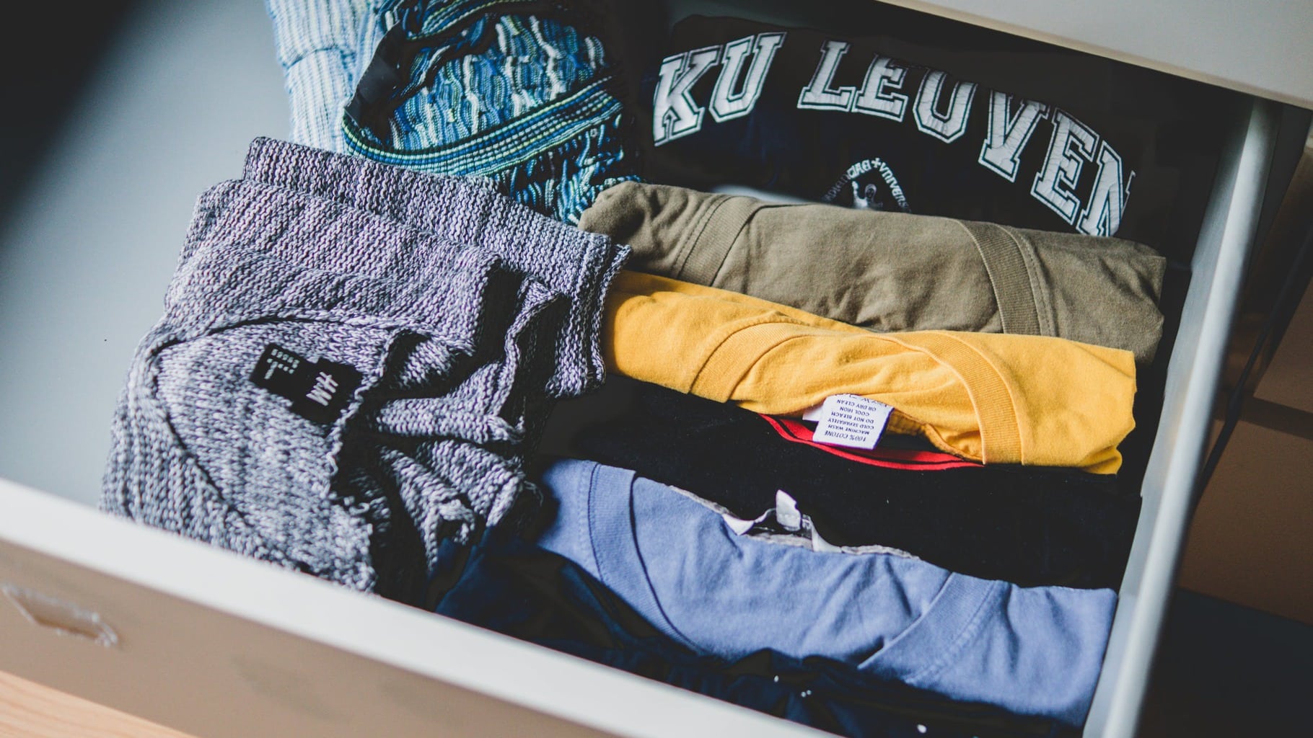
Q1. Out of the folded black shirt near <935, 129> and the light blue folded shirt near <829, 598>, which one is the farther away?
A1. the folded black shirt

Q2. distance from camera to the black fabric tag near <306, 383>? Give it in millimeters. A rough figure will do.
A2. 610 millimetres

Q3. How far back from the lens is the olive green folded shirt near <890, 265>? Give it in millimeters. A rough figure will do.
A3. 685 millimetres

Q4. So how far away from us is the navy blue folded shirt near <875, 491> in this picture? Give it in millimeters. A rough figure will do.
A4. 632 millimetres

